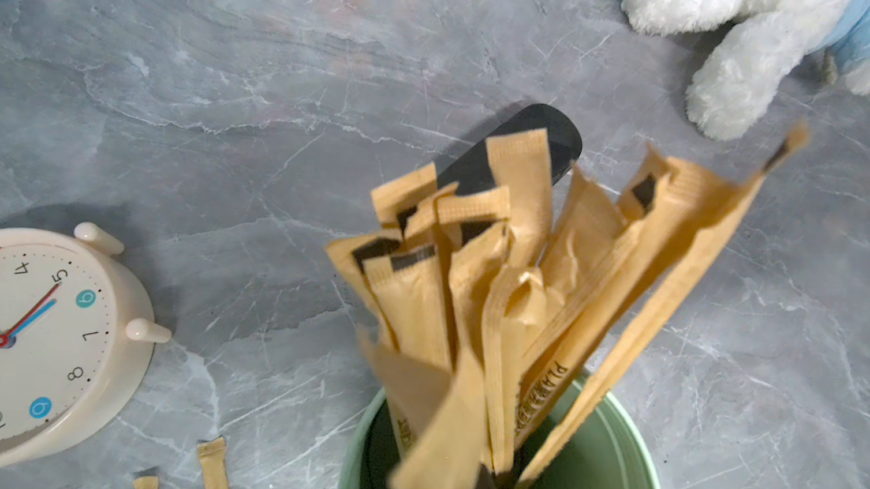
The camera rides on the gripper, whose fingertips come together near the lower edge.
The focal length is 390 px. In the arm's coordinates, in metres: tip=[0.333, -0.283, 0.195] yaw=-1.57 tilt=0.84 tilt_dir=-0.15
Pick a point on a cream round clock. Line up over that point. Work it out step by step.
Cream round clock: pixel (41, 329)
Where the gripper would land: (460, 481)
Error right in the picture ≈ -0.221 m
Error up in the picture ≈ 0.059 m
Picture right, in the arm's axes = (cos(yaw), sin(yaw)) = (cos(-1.57), sin(-1.57)) = (0.001, -1.000)
Picture up, in the arm's axes = (-sin(yaw), cos(yaw)) = (1.000, 0.001)
Move = error right · picture right + error up · picture up = -0.221 · (0.001, -1.000) + 0.059 · (1.000, 0.001) = (0.059, 0.221) m
Target = tip + move = (0.333, -0.283) + (0.059, 0.221) = (0.392, -0.062) m
Distance to move = √(0.059² + 0.221²) = 0.229 m
Lined up before the move (within 0.02 m)? 0.229 ≥ 0.02, so no
